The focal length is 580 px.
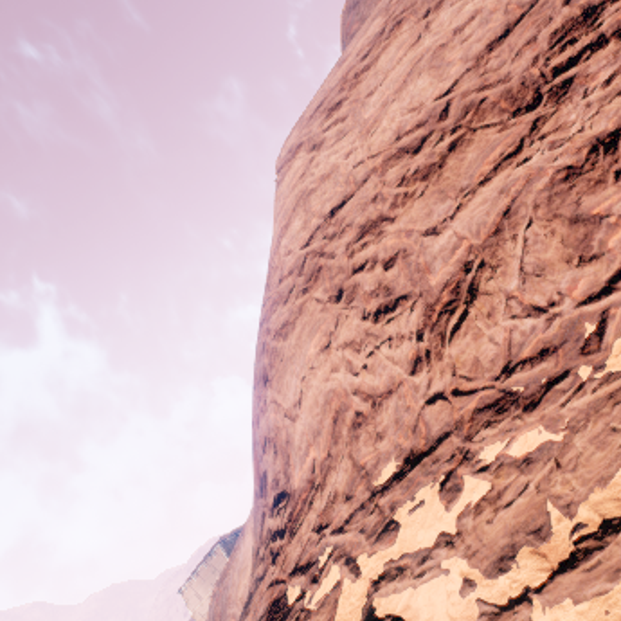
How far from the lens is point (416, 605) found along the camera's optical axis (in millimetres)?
3201

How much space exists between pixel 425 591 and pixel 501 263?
258 cm

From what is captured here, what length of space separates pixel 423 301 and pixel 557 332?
1749 millimetres

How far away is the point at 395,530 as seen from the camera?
4.13 meters

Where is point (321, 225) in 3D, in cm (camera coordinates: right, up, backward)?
(18, 131, -868)

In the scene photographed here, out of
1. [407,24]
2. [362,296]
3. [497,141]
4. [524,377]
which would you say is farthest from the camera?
[407,24]

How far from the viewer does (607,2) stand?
5.13m

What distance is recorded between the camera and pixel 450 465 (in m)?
4.00

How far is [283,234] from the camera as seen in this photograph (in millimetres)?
10235

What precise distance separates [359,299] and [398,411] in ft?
5.57

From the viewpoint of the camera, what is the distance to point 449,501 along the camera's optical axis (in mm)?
3693

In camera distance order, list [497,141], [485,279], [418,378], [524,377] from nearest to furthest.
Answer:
[524,377] < [485,279] < [418,378] < [497,141]

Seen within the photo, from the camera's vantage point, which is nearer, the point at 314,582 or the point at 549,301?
the point at 549,301

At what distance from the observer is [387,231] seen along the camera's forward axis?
22.1 feet

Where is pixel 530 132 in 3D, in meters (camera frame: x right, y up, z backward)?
(2.02, 1.65, -5.18)

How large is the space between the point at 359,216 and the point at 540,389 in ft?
14.7

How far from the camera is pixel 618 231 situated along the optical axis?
12.2 feet

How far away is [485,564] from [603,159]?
2922 millimetres

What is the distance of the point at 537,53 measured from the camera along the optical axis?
19.0ft

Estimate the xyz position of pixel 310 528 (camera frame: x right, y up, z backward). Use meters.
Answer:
(0.01, -2.18, -6.00)

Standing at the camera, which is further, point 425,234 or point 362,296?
point 362,296

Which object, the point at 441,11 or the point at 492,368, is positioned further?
the point at 441,11

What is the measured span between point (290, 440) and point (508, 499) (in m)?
4.38
